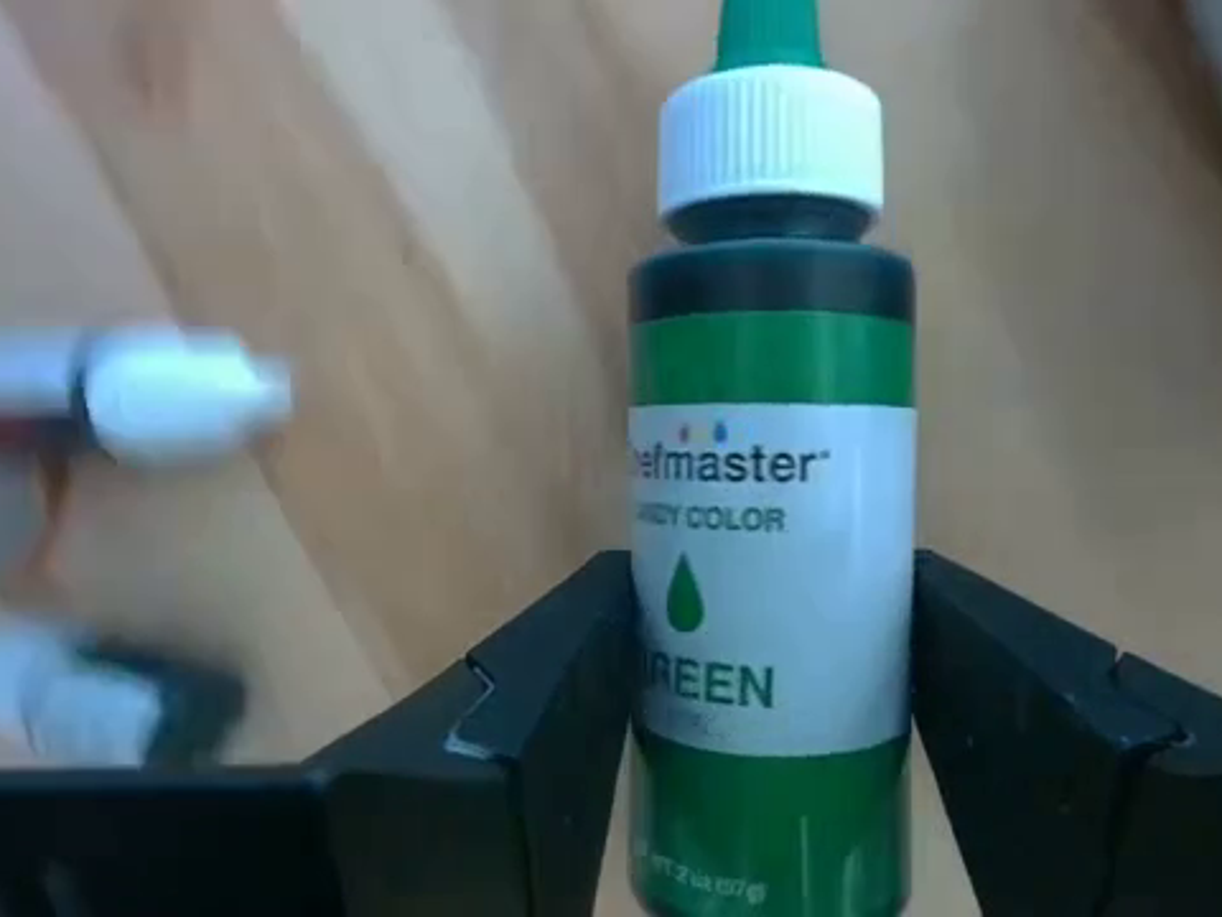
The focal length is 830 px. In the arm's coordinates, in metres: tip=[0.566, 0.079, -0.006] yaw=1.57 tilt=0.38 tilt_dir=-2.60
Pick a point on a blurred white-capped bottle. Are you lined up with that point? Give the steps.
Blurred white-capped bottle: at (126, 393)
Spot straight below the gripper: (785, 598)
Error right in the picture ≈ -0.089 m
Error up in the picture ≈ 0.027 m
Picture right, in the arm's axes = (cos(yaw), sin(yaw)) = (cos(1.57), sin(1.57)) = (0.001, 1.000)
Picture up, in the arm's axes = (-sin(yaw), cos(yaw)) = (-1.000, 0.001)
Move = error right × picture right + error up × picture up = -0.089 × (0.001, 1.000) + 0.027 × (-1.000, 0.001) = (-0.027, -0.089) m
Target = tip + move = (0.566, 0.079) + (-0.027, -0.089) = (0.539, -0.010) m
Length of the move = √((-0.027)² + (-0.089)²) = 0.093 m
Lined up (within 0.02 m)? 0.093 ≥ 0.02, so no
